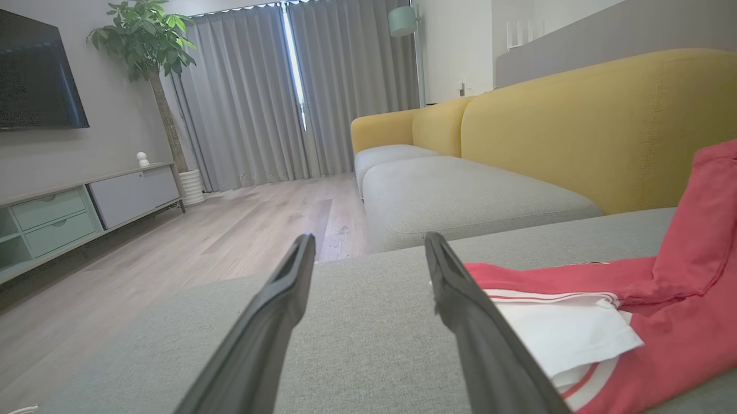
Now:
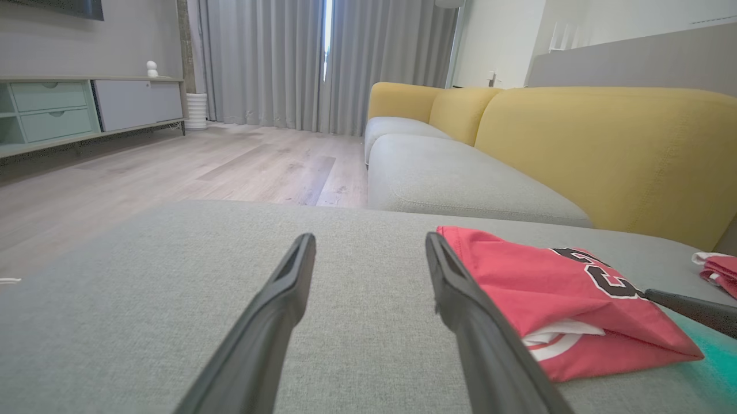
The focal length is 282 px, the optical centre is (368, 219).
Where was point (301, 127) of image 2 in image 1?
[294, 177]
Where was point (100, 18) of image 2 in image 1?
[86, 125]
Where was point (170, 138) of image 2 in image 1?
[172, 219]
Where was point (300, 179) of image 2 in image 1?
[301, 229]
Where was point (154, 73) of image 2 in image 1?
[145, 163]
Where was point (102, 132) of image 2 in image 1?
[105, 230]
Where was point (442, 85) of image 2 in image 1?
[417, 106]
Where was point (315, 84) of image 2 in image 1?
[297, 134]
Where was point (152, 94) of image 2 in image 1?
[146, 182]
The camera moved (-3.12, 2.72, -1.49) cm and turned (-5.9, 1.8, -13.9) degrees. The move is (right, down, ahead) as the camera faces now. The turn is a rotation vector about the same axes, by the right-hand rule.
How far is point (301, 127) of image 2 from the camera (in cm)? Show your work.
Same point in image 1: (294, 177)
Lens distortion: small
Without the rotation = (294, 177) rotated by (5.9, -1.8, 13.9) degrees = (299, 128)
Disparity in x = 299 − 301 = -2 px, too small to triangulate
Depth ≈ 357.9 cm
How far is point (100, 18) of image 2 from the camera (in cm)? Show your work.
Same point in image 1: (86, 125)
Lens distortion: too large to triangulate
Depth ≈ 181.5 cm
